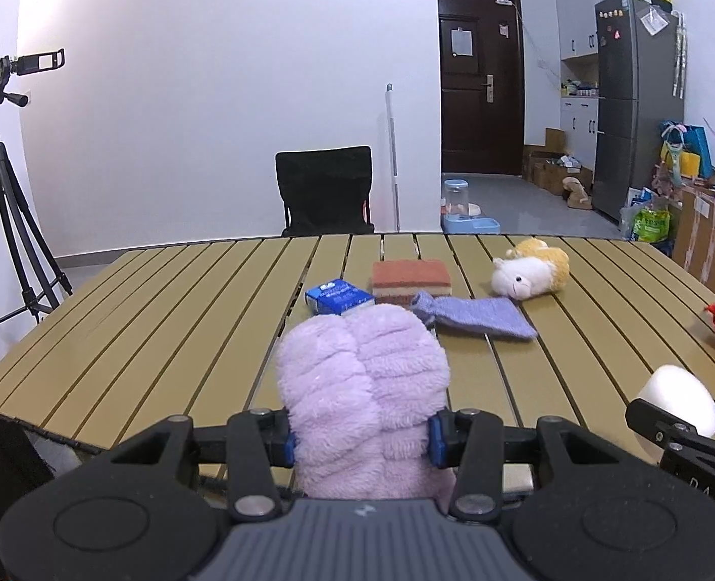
The range from the camera to the point at (402,458) is 11 cm.
The range from the camera to the point at (105,361) is 39 cm.
The distance from the camera to the point at (520,92) is 342 cm.
In this photo, of the point at (279,463) and the point at (69,192), the more distant one is the point at (69,192).
The point at (562,190) lies at roughly 299 cm from the camera.
The distance between the lens and the point at (360,70) is 158 cm.
